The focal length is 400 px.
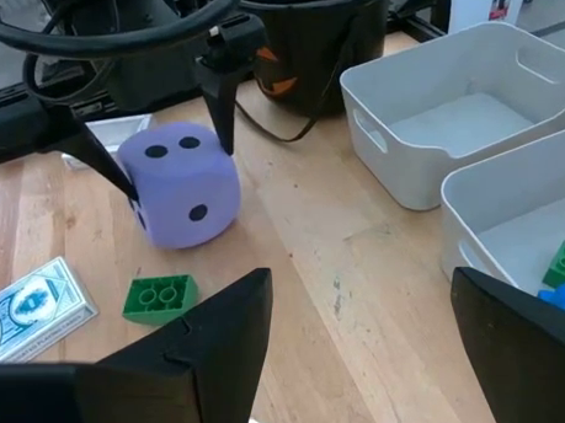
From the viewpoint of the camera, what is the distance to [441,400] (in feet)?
0.790

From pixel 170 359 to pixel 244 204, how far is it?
0.335 meters

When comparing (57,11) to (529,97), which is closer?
(57,11)

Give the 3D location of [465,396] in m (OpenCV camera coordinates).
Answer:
(0.117, 0.118, 0.239)

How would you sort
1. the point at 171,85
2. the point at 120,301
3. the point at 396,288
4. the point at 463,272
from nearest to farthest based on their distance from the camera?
1. the point at 463,272
2. the point at 171,85
3. the point at 396,288
4. the point at 120,301

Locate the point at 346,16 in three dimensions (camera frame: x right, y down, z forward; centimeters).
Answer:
(5.9, -17.9, 36.0)

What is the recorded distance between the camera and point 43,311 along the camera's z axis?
0.327 metres

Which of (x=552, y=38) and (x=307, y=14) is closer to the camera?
(x=307, y=14)

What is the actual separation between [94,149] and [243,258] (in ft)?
0.469

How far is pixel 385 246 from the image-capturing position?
32.8cm

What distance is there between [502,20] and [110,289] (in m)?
2.126

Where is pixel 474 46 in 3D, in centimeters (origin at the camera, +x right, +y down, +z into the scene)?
(20.3, -17.5, 40.0)

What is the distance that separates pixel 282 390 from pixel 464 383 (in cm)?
12.0

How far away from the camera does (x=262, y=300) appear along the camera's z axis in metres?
0.092

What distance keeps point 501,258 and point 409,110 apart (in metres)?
0.203

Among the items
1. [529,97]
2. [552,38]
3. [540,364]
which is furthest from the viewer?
[552,38]

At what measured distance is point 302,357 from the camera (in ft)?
0.915

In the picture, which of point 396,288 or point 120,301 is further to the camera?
point 120,301

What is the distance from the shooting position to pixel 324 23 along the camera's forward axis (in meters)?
0.363

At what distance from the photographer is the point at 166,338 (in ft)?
0.221

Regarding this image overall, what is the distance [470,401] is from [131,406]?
254mm

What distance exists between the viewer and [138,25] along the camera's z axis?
219 millimetres

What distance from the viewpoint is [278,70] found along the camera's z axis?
415 millimetres
